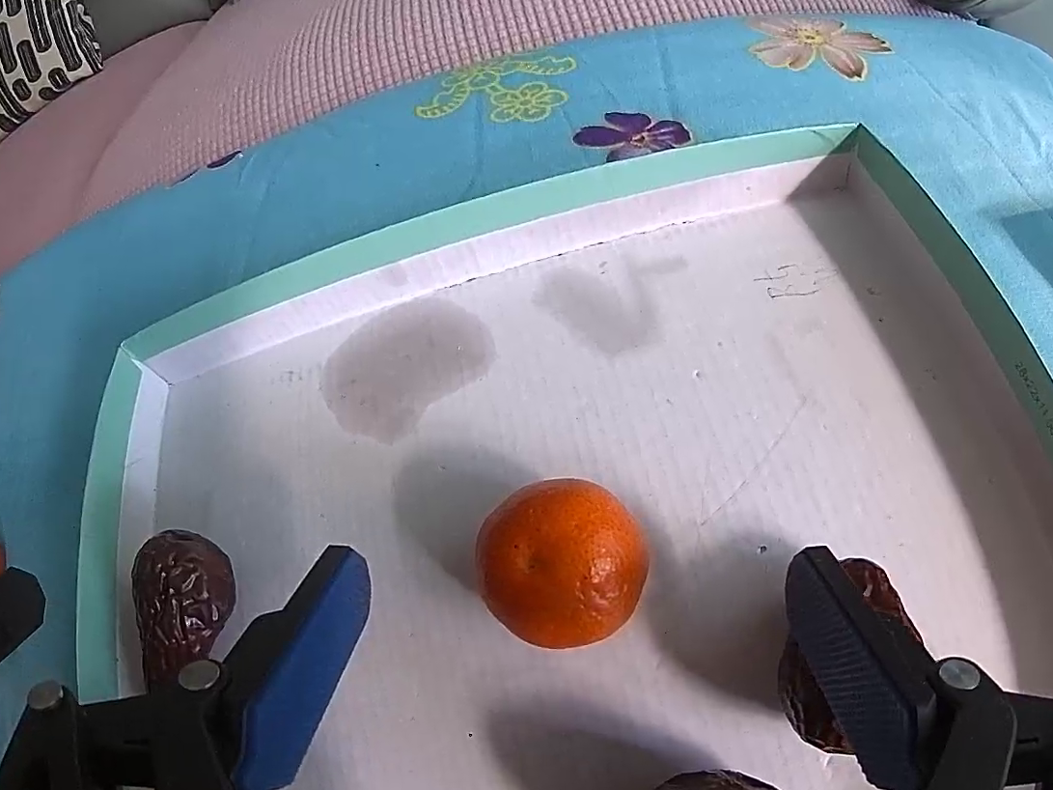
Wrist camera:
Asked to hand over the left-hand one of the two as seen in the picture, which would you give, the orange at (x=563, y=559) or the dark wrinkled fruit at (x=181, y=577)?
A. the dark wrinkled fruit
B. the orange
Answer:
A. the dark wrinkled fruit
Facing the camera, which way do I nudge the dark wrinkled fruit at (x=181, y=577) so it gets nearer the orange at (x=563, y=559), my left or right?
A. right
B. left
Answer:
B. left
